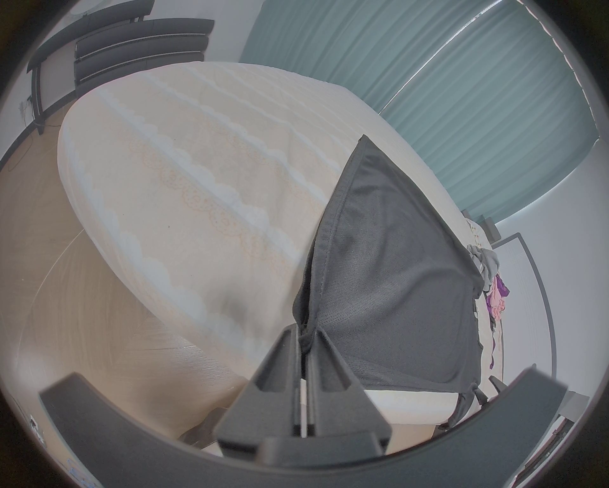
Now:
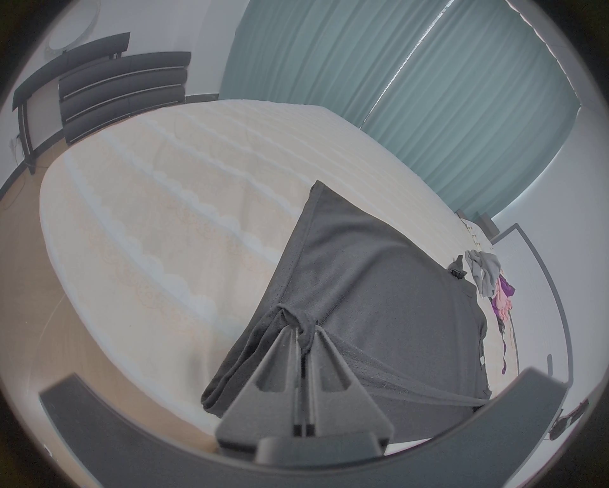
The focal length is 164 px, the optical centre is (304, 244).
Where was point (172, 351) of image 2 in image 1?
[215, 255]
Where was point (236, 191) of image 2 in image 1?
[280, 134]
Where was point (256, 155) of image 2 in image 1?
[293, 112]
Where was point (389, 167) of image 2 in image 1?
[405, 153]
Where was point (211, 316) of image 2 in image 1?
[261, 226]
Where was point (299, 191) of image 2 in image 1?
[332, 148]
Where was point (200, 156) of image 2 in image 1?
[244, 102]
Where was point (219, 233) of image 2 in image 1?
[268, 161]
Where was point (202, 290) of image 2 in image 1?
[254, 202]
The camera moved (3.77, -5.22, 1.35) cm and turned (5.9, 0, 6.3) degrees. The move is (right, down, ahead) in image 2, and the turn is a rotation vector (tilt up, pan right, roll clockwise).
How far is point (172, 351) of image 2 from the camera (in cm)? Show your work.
Same point in image 1: (215, 255)
Lens distortion: too large to triangulate
Depth by eye ~ 8.2 cm
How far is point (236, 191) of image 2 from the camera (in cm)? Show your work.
Same point in image 1: (280, 134)
Lens distortion: too large to triangulate
Depth by eye ~ 18.4 cm
